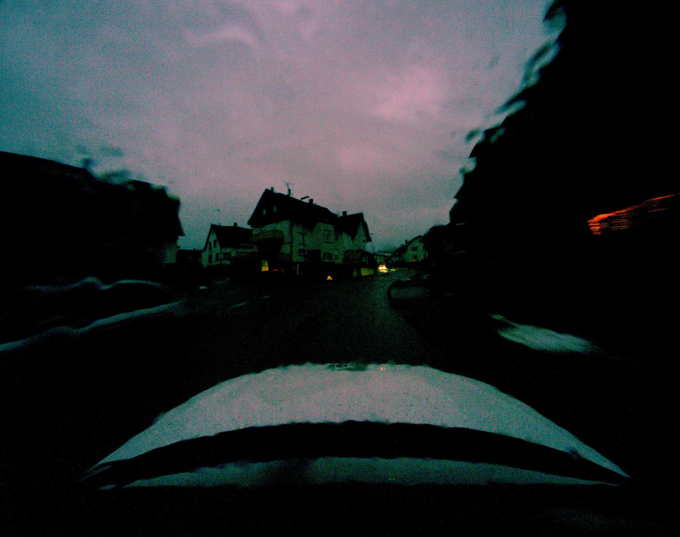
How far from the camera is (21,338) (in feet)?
8.00

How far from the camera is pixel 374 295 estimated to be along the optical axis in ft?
45.4

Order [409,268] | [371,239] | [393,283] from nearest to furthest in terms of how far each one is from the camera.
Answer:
[393,283]
[371,239]
[409,268]

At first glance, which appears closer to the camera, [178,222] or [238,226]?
[178,222]

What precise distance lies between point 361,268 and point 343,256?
16.2ft

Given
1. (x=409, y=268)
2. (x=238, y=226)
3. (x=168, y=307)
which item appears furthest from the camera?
(x=409, y=268)

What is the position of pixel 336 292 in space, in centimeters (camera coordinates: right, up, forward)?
(-50, -148, 1485)

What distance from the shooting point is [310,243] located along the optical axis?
3380 centimetres

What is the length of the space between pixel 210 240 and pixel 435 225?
139ft

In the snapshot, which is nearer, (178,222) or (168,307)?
(168,307)

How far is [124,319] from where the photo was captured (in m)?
3.50

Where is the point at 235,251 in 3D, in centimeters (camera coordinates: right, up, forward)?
(-2113, 297, 4940)

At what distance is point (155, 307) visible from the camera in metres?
4.12

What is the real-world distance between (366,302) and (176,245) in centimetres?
1754

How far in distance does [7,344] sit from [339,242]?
3711 cm

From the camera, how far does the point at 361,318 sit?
7598 millimetres

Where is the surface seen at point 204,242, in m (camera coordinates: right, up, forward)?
(-28.08, 4.79, 50.98)

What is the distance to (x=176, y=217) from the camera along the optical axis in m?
21.3

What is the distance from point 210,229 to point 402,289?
153 ft

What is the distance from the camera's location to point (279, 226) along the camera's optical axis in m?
32.1

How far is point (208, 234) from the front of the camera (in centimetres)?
5023

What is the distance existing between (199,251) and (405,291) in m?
59.1

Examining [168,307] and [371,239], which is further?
[371,239]
